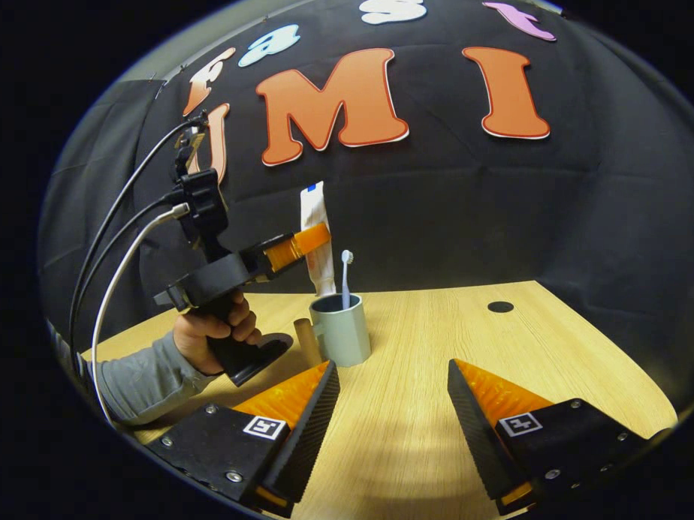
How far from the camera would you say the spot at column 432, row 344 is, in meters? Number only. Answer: 0.34
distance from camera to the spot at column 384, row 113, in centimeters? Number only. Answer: 42
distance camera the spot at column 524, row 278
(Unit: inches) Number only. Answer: 19
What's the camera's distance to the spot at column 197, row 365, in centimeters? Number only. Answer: 20
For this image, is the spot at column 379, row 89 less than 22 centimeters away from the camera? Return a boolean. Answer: false
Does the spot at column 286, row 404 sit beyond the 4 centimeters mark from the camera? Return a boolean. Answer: true
